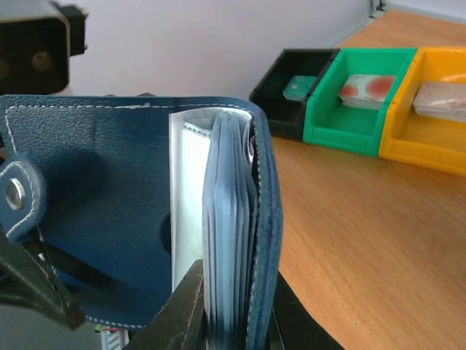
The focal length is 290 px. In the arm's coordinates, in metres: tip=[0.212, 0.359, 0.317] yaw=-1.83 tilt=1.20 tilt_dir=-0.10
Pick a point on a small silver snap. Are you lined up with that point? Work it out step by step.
Small silver snap: at (15, 189)
Going straight down, the gripper lands at: (232, 274)
Gap right in the picture ≈ -0.064 m
Gap up in the picture ≈ 0.023 m
Picture right, in the arm's axes = (cos(yaw), sin(yaw)) = (cos(-1.83), sin(-1.83)) = (-0.256, -0.967)
Picture up, in the arm's axes = (-sin(yaw), cos(yaw)) = (0.967, -0.256)
Move = gap right × picture right + gap up × picture up = -0.064 × (-0.256, -0.967) + 0.023 × (0.967, -0.256) = (0.039, 0.056) m
Goal = tip + move = (0.212, 0.359) + (0.039, 0.056) = (0.251, 0.415) m
Length of the move = √(0.039² + 0.056²) = 0.068 m
Lined up (within 0.02 m)? 0.068 ≥ 0.02, so no
